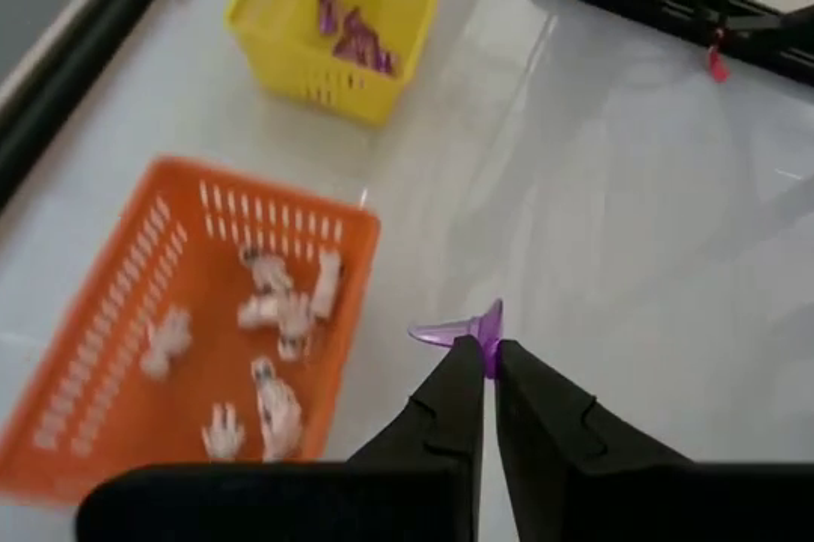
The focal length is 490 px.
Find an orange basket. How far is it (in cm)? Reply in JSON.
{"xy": [140, 339], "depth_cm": 24.1}
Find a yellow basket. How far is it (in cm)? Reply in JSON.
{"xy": [332, 62], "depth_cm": 28.6}
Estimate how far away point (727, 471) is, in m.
0.035
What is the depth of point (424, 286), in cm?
30.0
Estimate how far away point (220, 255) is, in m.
0.273
